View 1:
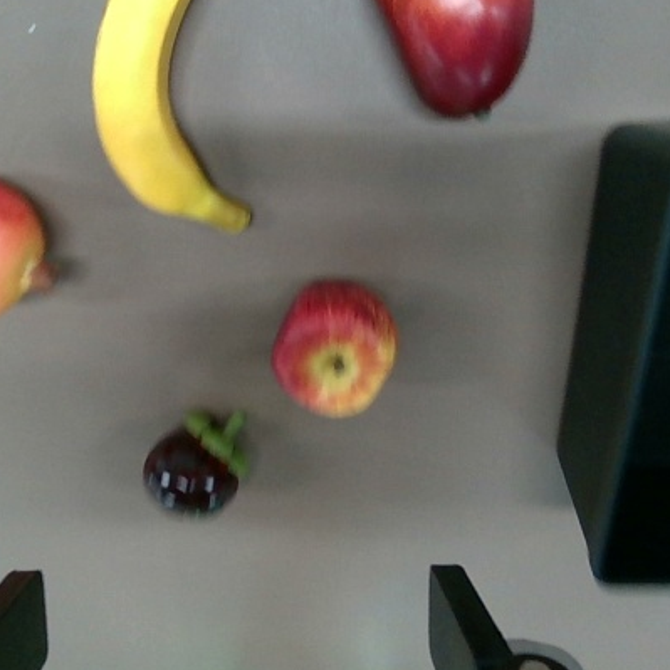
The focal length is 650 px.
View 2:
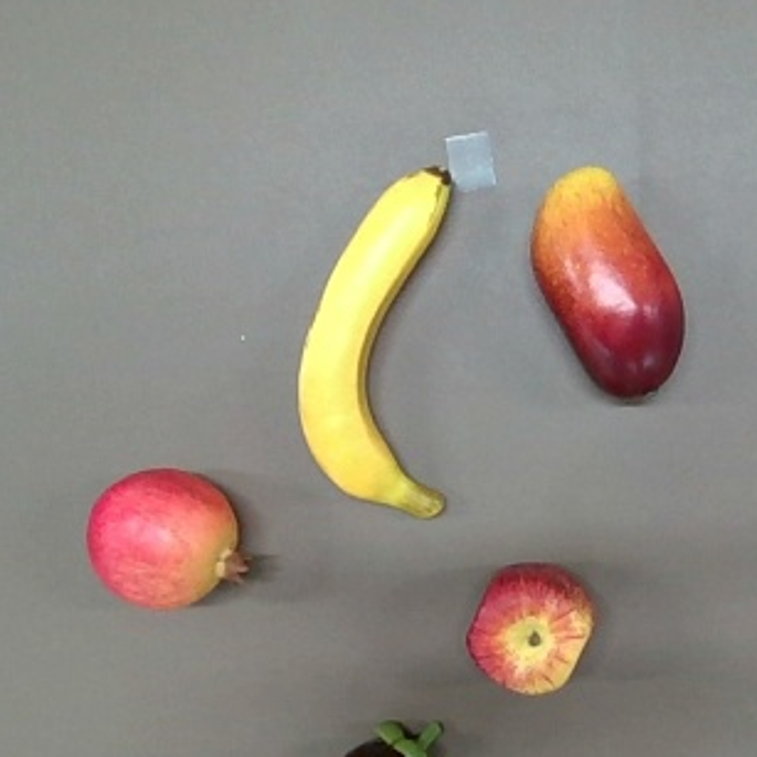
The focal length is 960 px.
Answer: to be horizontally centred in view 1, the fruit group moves right.
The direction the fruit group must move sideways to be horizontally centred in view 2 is left.
